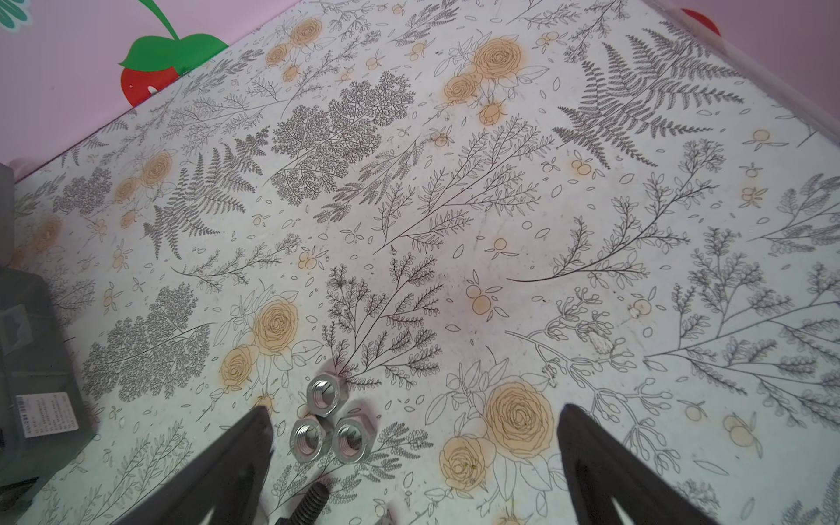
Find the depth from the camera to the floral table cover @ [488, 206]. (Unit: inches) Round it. 9 inches
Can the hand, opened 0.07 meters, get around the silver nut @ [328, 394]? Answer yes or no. yes
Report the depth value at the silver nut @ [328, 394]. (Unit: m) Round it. 0.20 meters
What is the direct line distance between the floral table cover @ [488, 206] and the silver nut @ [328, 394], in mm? 169 millimeters
